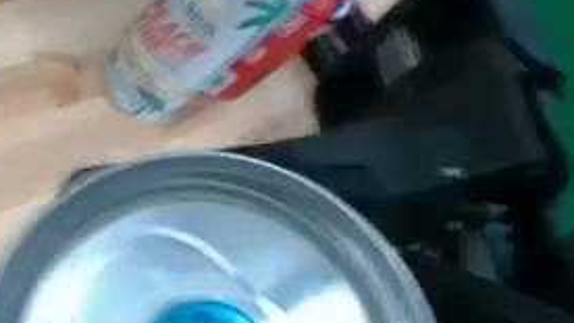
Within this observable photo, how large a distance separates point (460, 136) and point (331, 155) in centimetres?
2.4

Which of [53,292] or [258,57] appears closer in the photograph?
[53,292]

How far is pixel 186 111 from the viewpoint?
0.44 meters

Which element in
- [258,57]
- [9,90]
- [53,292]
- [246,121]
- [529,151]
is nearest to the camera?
[53,292]

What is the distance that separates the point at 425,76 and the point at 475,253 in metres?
0.03

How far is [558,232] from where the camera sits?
0.14 metres

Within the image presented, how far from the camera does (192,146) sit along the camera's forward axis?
426mm

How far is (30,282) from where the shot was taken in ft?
0.26

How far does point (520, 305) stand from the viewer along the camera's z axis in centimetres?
9.3

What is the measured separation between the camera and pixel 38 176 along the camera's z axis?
35.1 centimetres

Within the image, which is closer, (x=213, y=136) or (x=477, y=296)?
(x=477, y=296)

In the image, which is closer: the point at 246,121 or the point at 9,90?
the point at 9,90

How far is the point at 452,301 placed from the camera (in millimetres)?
98

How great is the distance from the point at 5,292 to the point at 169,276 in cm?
2.0

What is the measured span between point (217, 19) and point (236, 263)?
0.26 m

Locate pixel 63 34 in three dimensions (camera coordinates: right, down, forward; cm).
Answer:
(-13.7, -7.9, 40.0)

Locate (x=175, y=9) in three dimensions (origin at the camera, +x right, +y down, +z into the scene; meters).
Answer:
(-0.057, -0.078, 0.344)

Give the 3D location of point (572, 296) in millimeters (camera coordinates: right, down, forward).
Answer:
(45, 22, 123)

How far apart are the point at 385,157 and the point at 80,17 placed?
0.34 m

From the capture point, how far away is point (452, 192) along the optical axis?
12.3 cm

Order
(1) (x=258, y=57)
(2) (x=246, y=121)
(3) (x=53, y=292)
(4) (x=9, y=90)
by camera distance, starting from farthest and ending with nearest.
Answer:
(2) (x=246, y=121), (1) (x=258, y=57), (4) (x=9, y=90), (3) (x=53, y=292)

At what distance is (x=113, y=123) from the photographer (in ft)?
1.30
